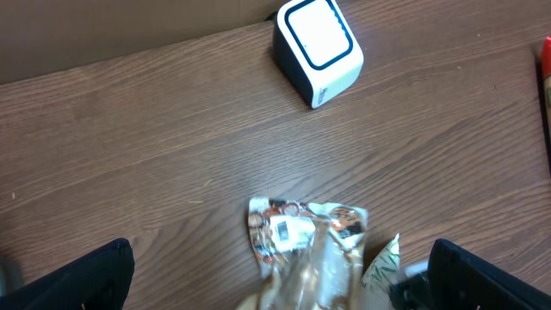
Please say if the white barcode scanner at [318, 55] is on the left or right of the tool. I'm going with right.
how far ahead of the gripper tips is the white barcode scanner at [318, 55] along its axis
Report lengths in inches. The white barcode scanner at [318, 55] is 11.8 inches ahead.
